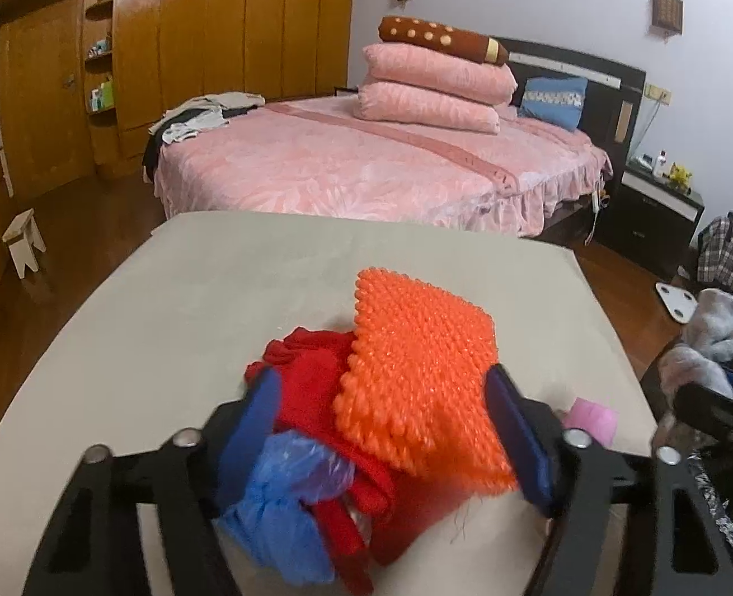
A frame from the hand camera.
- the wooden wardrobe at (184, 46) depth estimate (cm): 196.7
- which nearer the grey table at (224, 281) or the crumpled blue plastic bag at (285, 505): crumpled blue plastic bag
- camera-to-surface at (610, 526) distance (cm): 14.1
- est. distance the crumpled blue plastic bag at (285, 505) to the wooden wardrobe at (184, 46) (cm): 319.5
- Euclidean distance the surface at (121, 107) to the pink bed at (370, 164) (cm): 259.5
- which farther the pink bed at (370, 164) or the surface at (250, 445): pink bed at (370, 164)
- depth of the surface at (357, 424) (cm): 12.0
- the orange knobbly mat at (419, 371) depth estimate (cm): 15.3
